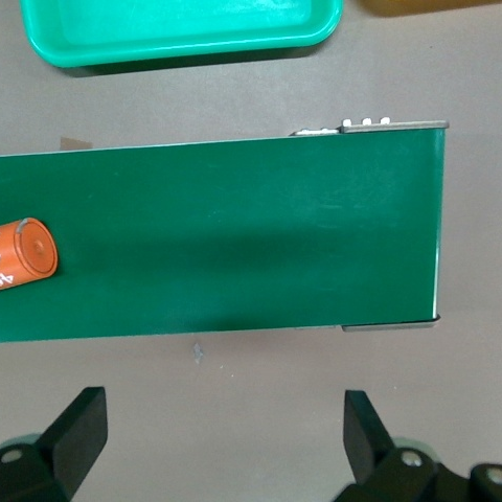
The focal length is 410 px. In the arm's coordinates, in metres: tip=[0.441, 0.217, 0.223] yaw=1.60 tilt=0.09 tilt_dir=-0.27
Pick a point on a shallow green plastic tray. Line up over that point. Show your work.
Shallow green plastic tray: pixel (70, 31)
Spot straight below the gripper: (245, 288)
Error right in the image ≈ -0.149 m
Error up in the image ≈ 0.210 m
Image right, in the arm's axes = (cos(yaw), sin(yaw)) = (cos(1.60), sin(1.60)) = (-0.029, 1.000)
Image up, in the arm's axes = (-sin(yaw), cos(yaw)) = (-1.000, -0.029)
Move = error right × image right + error up × image up = -0.149 × (-0.029, 1.000) + 0.210 × (-1.000, -0.029) = (-0.206, -0.155) m
Goal = tip + move = (0.441, 0.217) + (-0.206, -0.155) = (0.235, 0.062) m
Length of the move = √((-0.206)² + (-0.155)²) = 0.258 m
Lined up to begin with (within 0.02 m)? 0.258 ≥ 0.02, so no
